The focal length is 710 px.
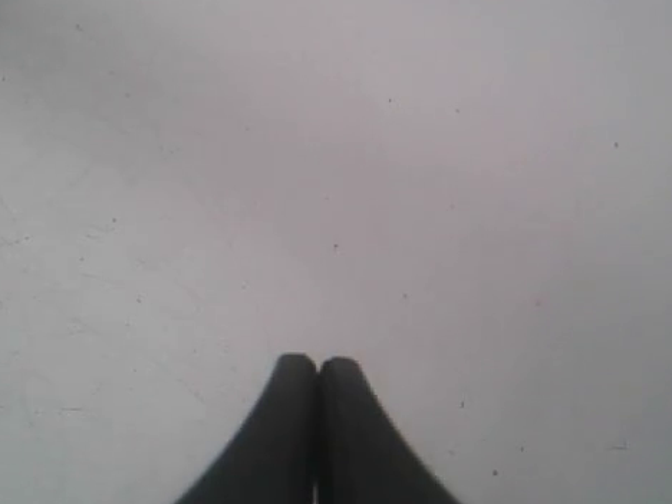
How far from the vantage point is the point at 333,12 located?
0.980ft

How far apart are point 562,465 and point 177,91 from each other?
8.38 inches

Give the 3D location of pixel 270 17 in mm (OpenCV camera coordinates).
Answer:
(-27, -98, 293)

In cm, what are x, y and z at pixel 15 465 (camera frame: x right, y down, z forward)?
(-11.2, 7.5, 24.9)

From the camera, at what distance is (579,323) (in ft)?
0.975

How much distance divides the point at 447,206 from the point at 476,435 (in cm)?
9.2

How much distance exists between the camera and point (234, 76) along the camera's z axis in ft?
0.938

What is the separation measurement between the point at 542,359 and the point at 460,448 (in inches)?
1.95

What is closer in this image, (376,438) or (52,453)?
(376,438)

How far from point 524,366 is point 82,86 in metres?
0.208

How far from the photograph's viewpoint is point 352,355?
0.910ft

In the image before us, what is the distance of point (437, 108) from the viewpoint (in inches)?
11.84

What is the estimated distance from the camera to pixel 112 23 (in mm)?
280

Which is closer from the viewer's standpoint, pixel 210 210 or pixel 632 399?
pixel 210 210

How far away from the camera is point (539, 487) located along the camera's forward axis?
283 millimetres

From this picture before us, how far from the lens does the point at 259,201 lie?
280 millimetres

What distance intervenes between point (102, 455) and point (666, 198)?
0.254 m

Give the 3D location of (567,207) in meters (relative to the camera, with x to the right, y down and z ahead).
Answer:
(0.099, -0.019, 0.304)

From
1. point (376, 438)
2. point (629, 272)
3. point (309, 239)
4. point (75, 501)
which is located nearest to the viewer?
point (376, 438)

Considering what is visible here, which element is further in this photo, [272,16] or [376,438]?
[272,16]

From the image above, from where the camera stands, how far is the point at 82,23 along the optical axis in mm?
277

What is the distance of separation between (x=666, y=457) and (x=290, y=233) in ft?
0.580

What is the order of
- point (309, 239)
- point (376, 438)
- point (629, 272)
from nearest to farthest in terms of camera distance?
point (376, 438) < point (309, 239) < point (629, 272)
